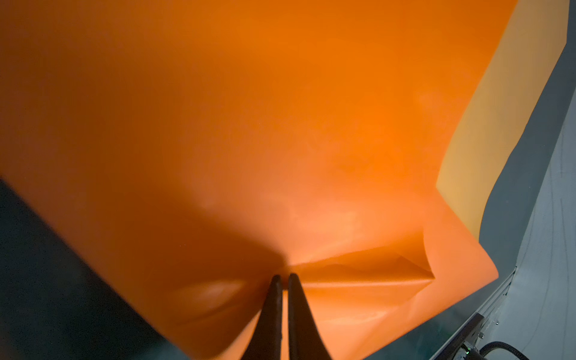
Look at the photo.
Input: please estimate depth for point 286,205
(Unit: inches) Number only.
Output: 3
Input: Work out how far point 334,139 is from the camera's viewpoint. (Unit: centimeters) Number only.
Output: 8
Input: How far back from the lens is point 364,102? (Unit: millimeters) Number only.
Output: 81
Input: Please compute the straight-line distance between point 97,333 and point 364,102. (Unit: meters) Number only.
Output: 0.12
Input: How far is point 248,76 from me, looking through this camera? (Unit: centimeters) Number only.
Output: 6
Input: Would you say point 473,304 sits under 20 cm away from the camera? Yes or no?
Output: No
